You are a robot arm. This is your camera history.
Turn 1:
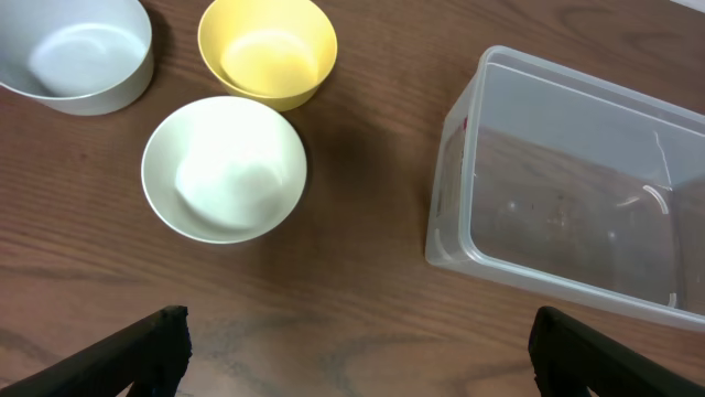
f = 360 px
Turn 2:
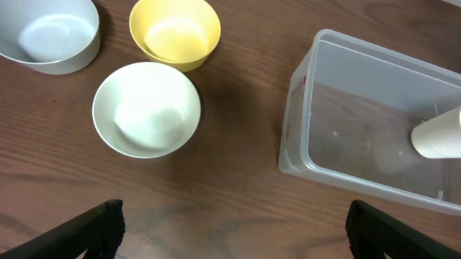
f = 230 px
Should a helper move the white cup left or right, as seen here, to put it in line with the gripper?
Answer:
left
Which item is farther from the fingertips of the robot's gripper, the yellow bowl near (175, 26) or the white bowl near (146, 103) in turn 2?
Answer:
yellow bowl
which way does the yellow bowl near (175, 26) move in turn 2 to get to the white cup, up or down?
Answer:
down
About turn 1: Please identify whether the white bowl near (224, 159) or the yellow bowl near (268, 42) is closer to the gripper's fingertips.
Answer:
white bowl
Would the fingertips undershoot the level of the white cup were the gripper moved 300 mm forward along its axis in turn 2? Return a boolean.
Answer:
False
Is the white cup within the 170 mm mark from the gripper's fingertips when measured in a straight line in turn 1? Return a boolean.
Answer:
False
